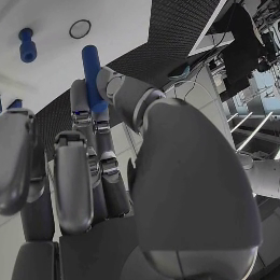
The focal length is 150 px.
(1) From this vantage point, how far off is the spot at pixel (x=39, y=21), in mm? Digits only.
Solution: 80
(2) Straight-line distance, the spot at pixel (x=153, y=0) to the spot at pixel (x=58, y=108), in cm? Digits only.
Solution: 23.6
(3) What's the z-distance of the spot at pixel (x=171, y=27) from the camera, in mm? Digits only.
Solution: 220
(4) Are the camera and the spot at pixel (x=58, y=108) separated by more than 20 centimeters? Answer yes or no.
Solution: Yes
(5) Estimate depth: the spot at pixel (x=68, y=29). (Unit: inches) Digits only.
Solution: 4.3
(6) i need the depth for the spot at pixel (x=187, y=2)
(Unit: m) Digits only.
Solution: 0.170
